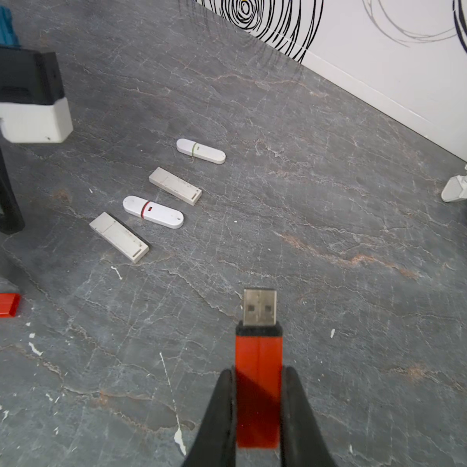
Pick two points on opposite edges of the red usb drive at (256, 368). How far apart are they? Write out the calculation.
Real size: about 1.6 cm
Edge pixels: (235, 368), (281, 369)
Size in the image = sqrt((281 - 235)^2 + (369 - 368)^2) = 46 px
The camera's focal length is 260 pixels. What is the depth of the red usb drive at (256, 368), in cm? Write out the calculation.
Depth = focal length * real size / size in the image = 260 * 1.6 / 46 = 9.0 cm
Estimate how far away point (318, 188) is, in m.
0.339
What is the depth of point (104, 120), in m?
0.316
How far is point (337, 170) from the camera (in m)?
0.365
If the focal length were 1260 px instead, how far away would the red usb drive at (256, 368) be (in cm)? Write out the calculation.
Depth = focal length * real size / size in the image = 1260 * 1.6 / 46 = 43.8 cm
